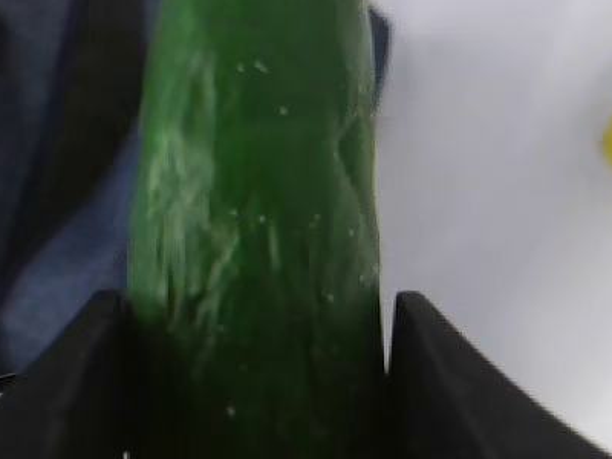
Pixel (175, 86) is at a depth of 10.3 cm.
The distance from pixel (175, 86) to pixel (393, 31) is 35.8 cm.
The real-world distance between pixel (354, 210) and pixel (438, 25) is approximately 35.0 cm.
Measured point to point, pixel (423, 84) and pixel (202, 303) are 34.8 cm apart.
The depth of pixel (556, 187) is 38.0 cm.
